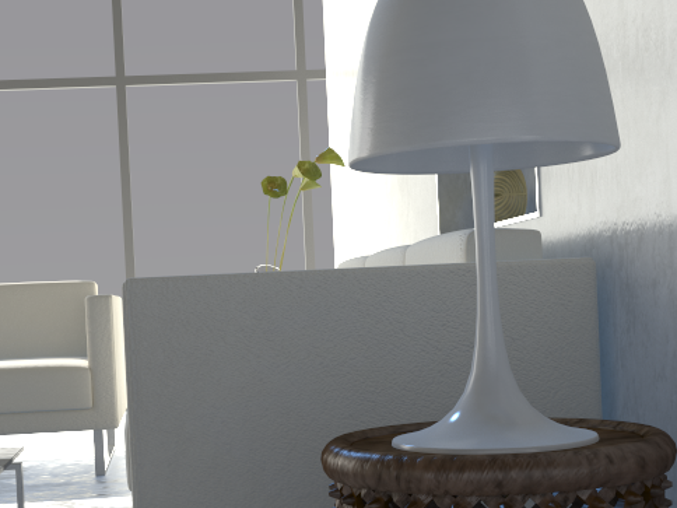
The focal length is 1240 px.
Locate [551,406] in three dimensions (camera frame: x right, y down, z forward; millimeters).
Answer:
(360, 259, 2112)

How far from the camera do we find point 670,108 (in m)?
1.88

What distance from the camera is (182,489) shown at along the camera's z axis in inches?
79.6

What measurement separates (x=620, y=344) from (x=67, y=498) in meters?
1.96

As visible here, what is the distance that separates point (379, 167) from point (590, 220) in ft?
2.09

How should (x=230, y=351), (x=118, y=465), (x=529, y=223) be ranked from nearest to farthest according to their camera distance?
(x=230, y=351), (x=529, y=223), (x=118, y=465)

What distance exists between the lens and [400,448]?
5.16 feet

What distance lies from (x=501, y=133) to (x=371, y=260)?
1710mm

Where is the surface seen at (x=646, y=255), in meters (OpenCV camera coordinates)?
(0.48, 0.00, 1.99)

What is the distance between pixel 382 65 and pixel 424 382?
2.32 ft

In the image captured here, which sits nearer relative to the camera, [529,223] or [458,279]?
[458,279]

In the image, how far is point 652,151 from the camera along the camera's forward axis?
195cm

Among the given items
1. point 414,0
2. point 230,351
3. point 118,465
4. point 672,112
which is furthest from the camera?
point 118,465

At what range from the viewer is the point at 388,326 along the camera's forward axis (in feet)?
6.83

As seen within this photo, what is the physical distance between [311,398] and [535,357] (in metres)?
0.39

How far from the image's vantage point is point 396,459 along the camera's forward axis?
57.0 inches

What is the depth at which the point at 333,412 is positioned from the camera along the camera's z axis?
6.76ft

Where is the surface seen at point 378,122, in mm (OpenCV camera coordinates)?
(48, -160, 1534)

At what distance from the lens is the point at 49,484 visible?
150 inches

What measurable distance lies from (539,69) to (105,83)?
17.4 feet

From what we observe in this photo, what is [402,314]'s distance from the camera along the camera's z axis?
2.08 m

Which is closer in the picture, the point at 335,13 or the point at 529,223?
the point at 529,223

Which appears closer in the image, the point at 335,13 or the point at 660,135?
the point at 660,135
